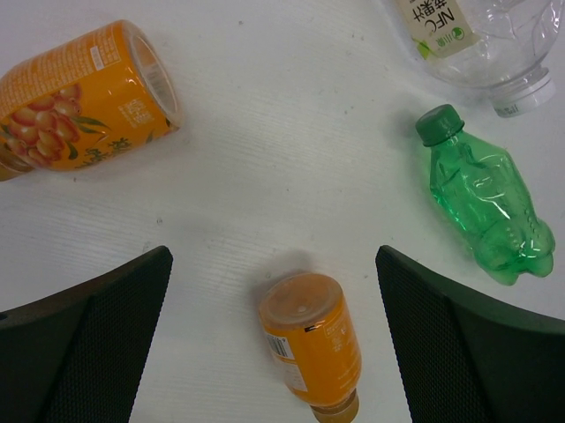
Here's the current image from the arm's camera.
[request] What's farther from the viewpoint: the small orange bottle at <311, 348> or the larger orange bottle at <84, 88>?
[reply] Looks like the small orange bottle.
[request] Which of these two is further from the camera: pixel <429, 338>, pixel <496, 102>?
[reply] I think pixel <496, 102>.
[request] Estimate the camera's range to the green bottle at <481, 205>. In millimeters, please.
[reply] About 260 mm from the camera.
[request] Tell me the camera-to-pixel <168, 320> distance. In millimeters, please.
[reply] About 257 mm.
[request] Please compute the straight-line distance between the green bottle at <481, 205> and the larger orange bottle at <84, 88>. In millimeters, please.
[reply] Just about 269 mm.
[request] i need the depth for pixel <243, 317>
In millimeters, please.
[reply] Somewhere near 272 mm.
